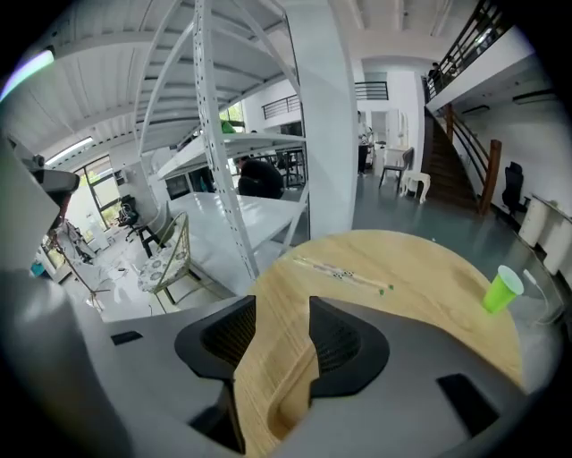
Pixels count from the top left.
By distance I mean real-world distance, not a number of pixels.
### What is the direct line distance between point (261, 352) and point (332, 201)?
66.4 cm.

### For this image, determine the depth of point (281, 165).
360.6 cm.

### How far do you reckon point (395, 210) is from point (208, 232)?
200.8 cm.

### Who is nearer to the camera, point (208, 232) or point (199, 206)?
Point (208, 232).

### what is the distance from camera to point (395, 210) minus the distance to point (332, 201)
77.0 cm.

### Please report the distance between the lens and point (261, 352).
16.1 cm.

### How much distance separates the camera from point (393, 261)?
26.7 cm.

